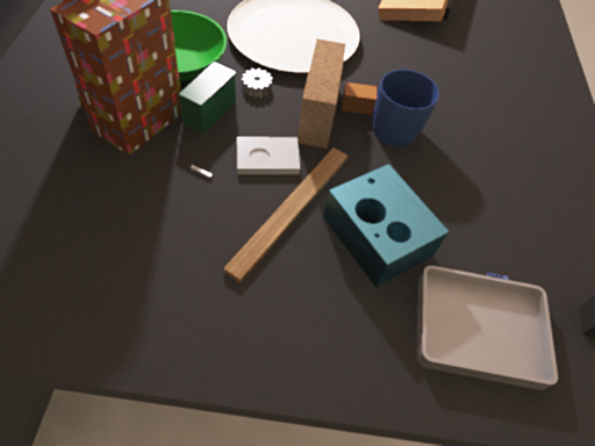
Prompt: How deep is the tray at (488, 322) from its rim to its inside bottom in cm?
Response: 1.9 cm

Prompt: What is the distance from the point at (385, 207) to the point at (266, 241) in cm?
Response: 16.5 cm

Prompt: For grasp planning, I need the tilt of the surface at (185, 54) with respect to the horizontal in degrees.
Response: 2°

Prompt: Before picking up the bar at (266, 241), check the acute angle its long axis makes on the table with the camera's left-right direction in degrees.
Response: 56°

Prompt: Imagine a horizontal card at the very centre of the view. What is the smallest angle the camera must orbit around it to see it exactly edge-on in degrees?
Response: 55°

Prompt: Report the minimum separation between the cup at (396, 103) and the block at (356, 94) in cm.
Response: 0.7 cm

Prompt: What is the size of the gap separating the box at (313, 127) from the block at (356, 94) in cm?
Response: 1.1 cm

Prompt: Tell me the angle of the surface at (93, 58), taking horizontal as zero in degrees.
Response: 90°

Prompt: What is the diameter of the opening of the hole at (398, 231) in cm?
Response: 3.3 cm

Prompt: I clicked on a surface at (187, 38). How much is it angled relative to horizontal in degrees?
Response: 39°

